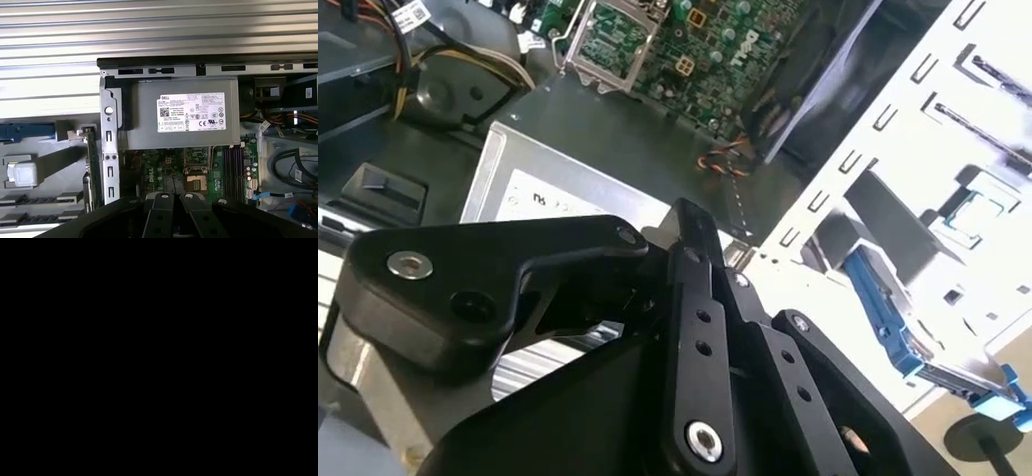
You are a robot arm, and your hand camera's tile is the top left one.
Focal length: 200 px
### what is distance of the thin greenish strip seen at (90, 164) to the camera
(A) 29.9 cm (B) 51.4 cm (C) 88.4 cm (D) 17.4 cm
A

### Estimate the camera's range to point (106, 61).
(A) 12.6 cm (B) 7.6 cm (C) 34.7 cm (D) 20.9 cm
D

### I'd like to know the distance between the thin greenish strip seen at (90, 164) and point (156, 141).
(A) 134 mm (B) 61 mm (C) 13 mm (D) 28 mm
A

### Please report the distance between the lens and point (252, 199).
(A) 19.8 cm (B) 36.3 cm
B

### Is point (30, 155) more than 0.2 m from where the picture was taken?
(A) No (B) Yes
B

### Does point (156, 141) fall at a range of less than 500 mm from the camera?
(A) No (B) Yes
B

